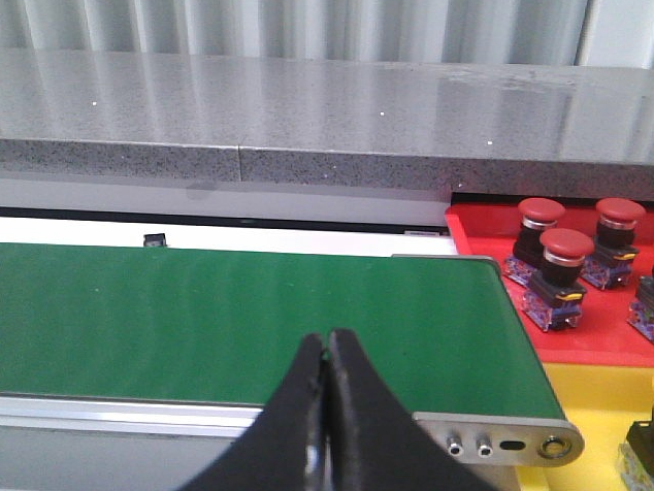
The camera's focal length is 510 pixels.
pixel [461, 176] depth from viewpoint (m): 0.510
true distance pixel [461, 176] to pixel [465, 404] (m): 0.304
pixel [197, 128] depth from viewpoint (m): 0.571
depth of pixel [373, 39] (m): 0.969
